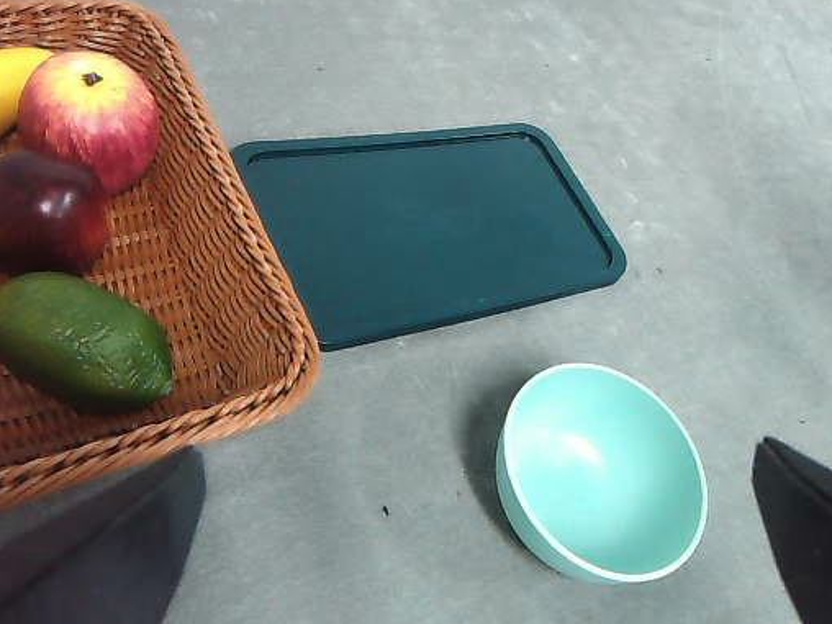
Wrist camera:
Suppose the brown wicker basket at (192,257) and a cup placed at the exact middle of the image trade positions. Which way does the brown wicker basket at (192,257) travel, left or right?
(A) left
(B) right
B
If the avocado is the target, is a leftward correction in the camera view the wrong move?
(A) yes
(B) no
B
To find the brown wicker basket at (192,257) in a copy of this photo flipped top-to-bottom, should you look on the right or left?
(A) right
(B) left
B
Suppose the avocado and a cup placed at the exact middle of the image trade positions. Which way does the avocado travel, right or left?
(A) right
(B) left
A
